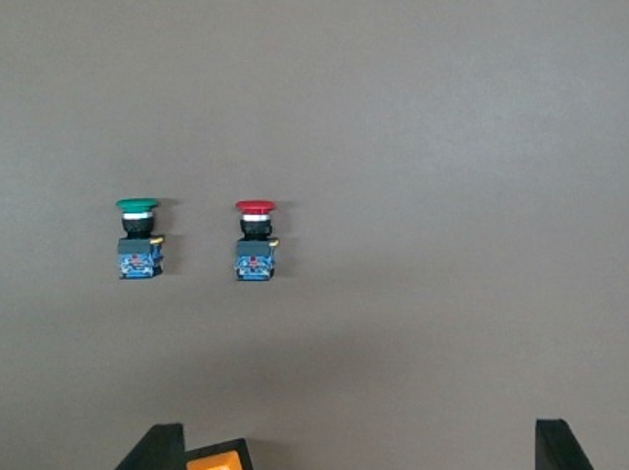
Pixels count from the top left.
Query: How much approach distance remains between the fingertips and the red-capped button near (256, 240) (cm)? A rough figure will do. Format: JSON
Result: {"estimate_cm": 43}
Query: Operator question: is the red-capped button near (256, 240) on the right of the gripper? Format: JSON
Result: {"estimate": false}
